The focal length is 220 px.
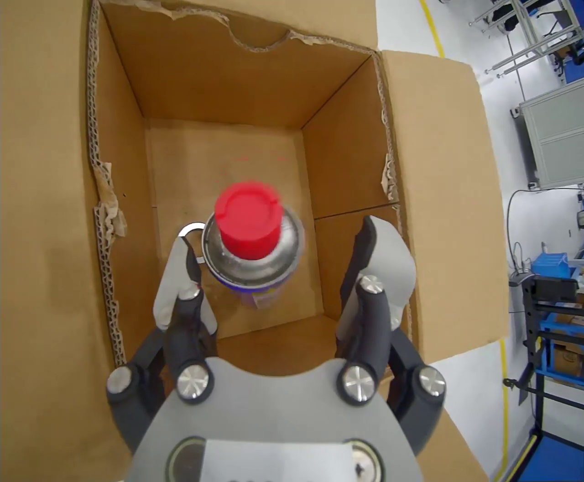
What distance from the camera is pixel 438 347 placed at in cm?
19.3

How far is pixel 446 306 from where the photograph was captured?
7.71 inches

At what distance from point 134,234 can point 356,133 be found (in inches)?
9.20

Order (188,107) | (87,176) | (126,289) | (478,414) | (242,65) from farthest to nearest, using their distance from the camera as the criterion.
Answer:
(478,414) → (188,107) → (242,65) → (126,289) → (87,176)

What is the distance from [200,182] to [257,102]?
12.1cm

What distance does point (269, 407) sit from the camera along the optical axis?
54 mm

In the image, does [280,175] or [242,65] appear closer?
[242,65]

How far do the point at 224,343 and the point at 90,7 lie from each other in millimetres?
326

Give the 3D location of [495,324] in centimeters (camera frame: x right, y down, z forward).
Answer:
(22.7, 9.6, 20.8)

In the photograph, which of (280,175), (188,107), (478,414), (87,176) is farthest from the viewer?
(478,414)

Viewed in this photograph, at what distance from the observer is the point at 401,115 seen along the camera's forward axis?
0.194 m

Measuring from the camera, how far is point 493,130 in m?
1.903

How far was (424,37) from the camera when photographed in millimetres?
1585

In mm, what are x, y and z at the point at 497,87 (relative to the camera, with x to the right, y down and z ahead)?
(2286, -1527, 2012)

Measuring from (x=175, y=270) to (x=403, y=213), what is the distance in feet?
0.624

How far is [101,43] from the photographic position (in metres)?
0.130

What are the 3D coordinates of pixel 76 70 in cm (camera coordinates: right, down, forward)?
(-11.3, -9.1, 11.2)

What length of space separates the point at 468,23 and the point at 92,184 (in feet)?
11.301

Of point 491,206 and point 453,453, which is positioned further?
point 491,206

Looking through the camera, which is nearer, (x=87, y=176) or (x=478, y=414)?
(x=87, y=176)

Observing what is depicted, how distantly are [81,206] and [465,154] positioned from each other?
314 mm

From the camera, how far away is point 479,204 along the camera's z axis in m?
0.207

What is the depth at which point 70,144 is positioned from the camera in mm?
111
